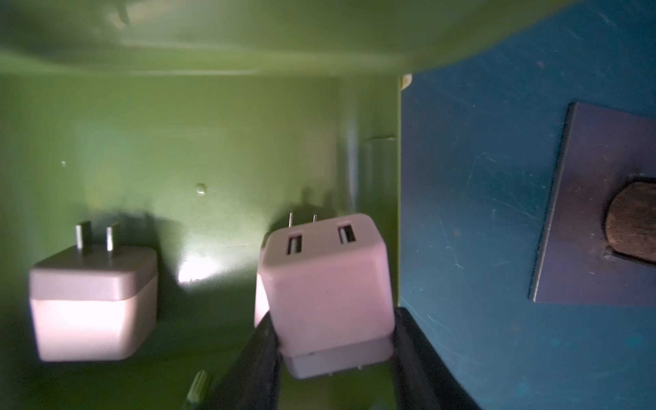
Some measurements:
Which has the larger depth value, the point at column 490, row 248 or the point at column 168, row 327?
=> The point at column 490, row 248.
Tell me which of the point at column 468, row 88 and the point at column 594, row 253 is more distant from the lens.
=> The point at column 594, row 253.
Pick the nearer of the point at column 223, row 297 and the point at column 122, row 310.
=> The point at column 122, row 310.
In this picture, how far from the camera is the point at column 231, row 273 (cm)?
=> 13.7cm.
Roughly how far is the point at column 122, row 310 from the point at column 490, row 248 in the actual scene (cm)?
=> 22.5cm.
